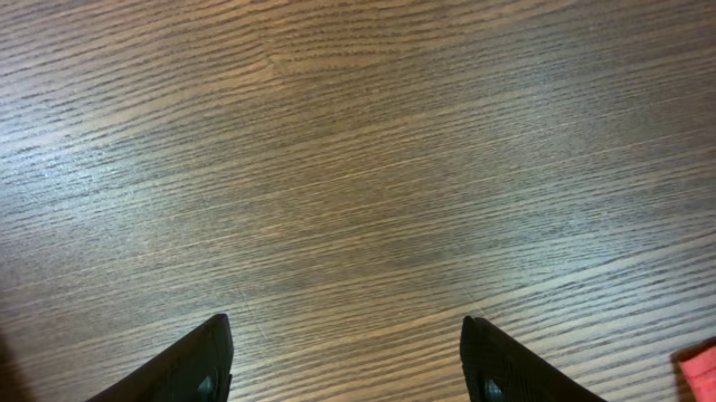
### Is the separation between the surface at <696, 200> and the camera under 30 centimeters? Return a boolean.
true

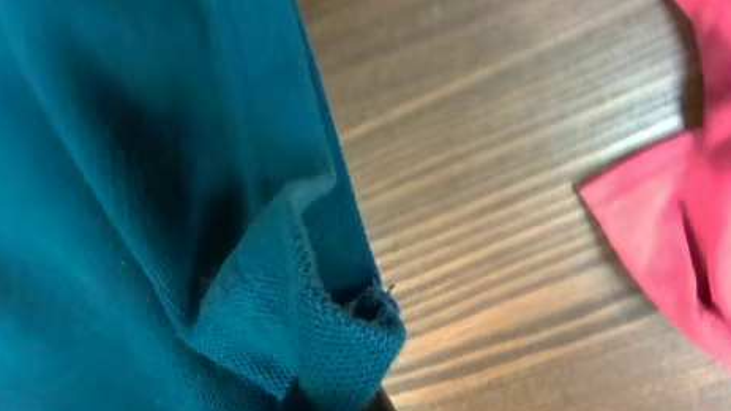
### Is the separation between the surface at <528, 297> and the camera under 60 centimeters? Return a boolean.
true

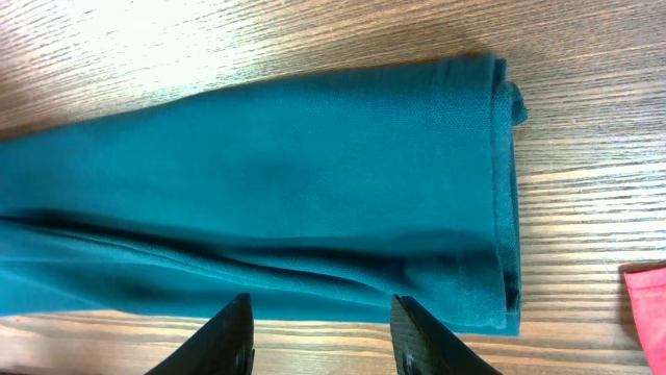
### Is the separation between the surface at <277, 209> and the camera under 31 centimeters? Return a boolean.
true

